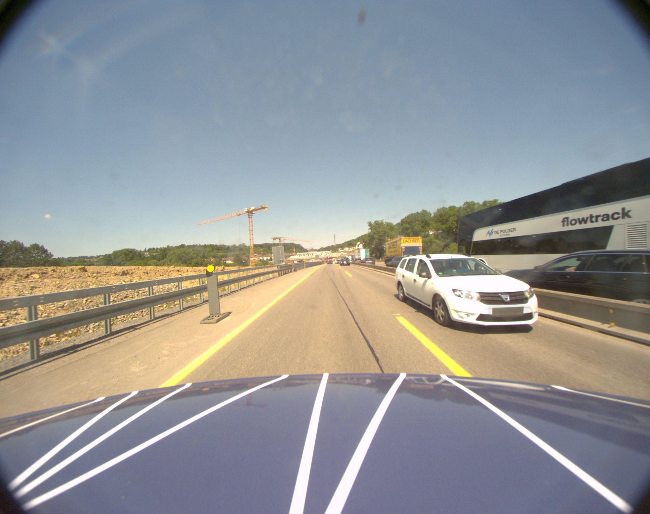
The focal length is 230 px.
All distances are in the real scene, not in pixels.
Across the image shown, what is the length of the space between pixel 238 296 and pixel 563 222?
1354 centimetres

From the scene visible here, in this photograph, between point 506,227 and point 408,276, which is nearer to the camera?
point 408,276

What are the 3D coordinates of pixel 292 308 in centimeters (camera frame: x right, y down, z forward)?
(-115, 166, 777)

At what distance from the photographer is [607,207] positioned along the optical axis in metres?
7.00

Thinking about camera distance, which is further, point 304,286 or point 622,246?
point 304,286

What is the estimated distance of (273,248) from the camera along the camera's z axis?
2551 centimetres

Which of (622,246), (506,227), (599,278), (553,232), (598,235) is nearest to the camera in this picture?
(599,278)

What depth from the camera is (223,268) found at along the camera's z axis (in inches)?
1086

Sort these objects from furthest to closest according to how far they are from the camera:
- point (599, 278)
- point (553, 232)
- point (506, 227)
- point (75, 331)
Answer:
point (506, 227) → point (553, 232) → point (599, 278) → point (75, 331)

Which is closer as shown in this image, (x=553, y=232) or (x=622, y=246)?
(x=622, y=246)

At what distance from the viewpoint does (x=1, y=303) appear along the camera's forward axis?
8.06 meters

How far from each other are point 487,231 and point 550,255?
375 cm

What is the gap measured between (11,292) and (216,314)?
9.32 m

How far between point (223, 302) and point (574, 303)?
10667mm

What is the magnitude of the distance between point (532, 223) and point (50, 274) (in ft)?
73.8

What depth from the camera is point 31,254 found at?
61350mm

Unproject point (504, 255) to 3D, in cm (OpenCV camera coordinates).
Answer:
(863, -18, 1103)

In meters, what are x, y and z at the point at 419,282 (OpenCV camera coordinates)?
(2.51, 0.61, 6.16)

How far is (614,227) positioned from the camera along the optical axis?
680cm

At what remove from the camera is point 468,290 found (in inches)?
222

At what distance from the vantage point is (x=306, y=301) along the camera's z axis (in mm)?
8781

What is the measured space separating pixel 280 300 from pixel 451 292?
6174 millimetres

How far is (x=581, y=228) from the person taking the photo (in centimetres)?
771
